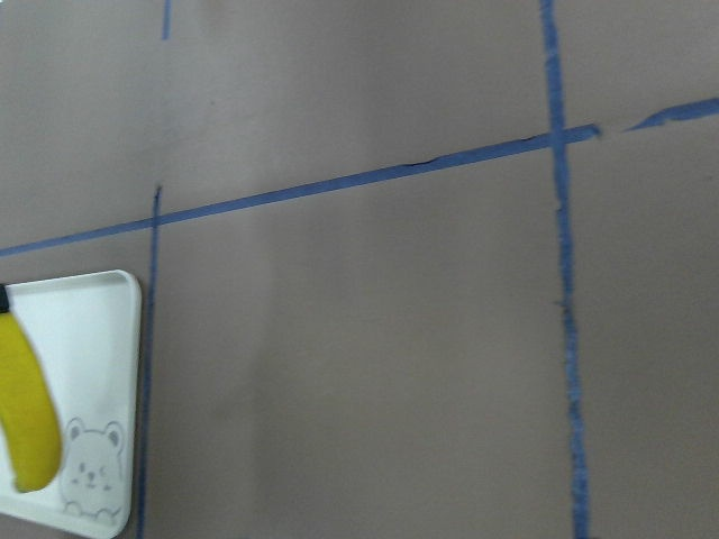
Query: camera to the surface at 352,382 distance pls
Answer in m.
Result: About 0.403 meters from the camera.
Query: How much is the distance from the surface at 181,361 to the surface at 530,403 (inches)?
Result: Close to 12.9 inches.
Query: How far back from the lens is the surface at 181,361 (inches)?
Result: Somewhere near 19.7 inches.
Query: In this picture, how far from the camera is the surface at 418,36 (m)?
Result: 0.410 meters or so.
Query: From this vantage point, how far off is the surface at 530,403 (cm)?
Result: Somewhere near 33.5 centimeters.
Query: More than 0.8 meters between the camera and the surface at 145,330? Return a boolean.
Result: false
